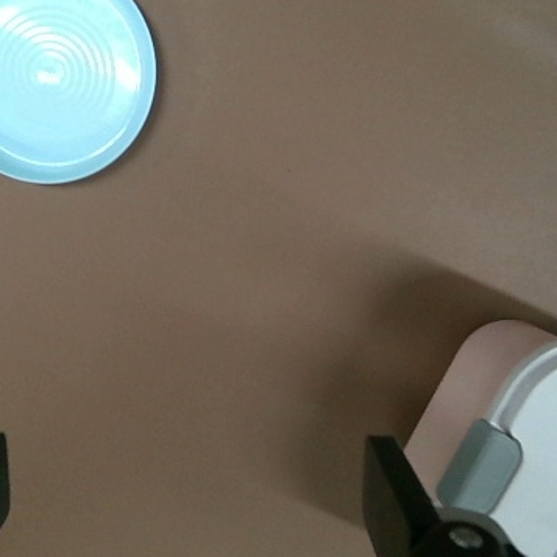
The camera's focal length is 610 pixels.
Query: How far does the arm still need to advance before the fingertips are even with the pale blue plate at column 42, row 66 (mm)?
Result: Roughly 358 millimetres.
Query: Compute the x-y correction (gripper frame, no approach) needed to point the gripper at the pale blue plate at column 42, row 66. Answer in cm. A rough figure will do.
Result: Left by 14 centimetres / up by 18 centimetres.
